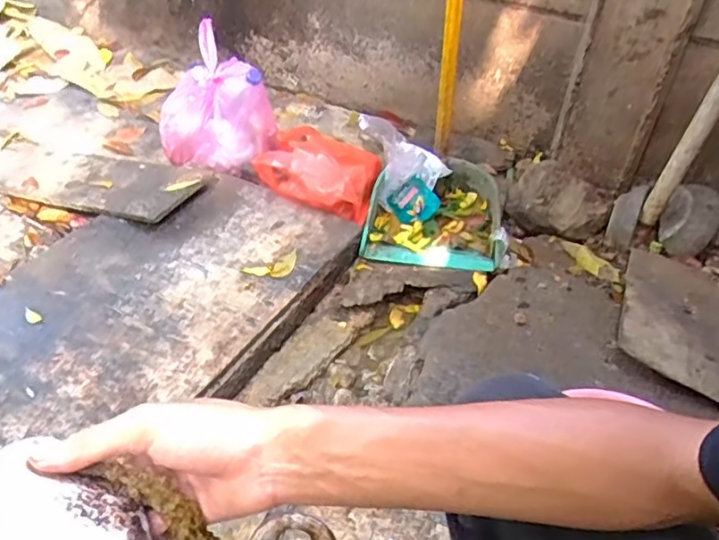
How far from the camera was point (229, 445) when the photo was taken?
1.069 feet

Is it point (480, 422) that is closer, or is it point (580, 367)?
point (480, 422)

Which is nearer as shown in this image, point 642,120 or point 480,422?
point 480,422

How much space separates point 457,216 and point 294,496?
39.38 inches

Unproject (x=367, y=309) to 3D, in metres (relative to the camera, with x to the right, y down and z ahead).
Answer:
(0.016, 0.076, 1.152)

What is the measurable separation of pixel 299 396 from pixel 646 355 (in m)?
0.575

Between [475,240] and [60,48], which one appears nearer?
[475,240]

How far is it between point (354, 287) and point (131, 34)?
121.6 centimetres

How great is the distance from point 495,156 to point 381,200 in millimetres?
427

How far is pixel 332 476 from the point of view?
33.5cm

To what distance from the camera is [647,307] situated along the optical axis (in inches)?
41.83

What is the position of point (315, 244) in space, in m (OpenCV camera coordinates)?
(-0.085, -0.050, 1.186)

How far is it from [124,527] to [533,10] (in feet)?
4.419

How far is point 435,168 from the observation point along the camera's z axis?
4.115 feet

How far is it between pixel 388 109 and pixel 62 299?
97.3cm

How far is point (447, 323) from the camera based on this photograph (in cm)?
108.1

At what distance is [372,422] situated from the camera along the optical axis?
34.2cm

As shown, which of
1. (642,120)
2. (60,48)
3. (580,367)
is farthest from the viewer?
(60,48)

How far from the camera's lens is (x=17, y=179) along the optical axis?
137.7 cm

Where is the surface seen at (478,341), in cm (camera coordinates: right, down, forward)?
(20.7, 12.5, 104.2)

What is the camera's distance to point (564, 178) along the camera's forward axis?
1302 mm

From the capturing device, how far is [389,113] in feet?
5.391

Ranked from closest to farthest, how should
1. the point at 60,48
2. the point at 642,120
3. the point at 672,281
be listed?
the point at 672,281
the point at 642,120
the point at 60,48
